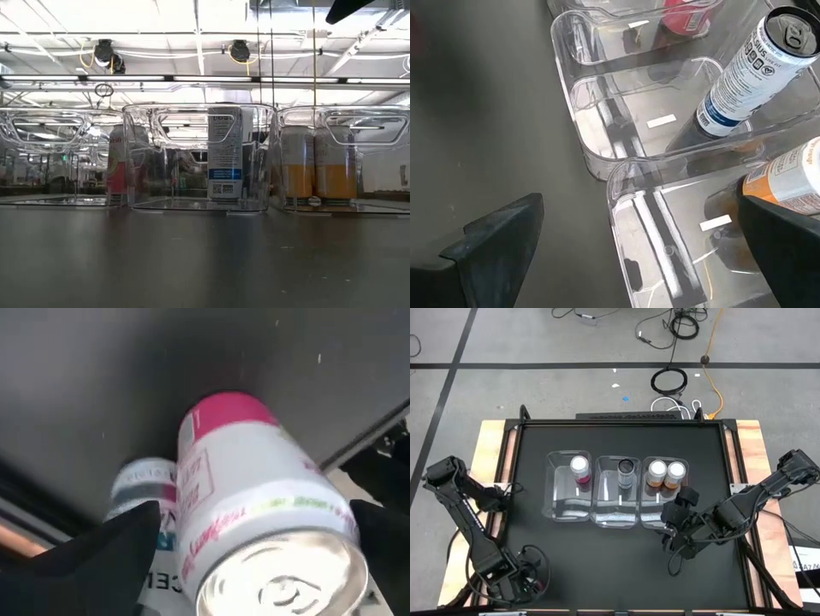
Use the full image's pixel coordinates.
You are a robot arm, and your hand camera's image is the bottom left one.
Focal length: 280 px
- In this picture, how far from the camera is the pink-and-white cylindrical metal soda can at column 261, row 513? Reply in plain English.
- The pink-and-white cylindrical metal soda can at column 261, row 513 sits 3.1 inches from the camera.
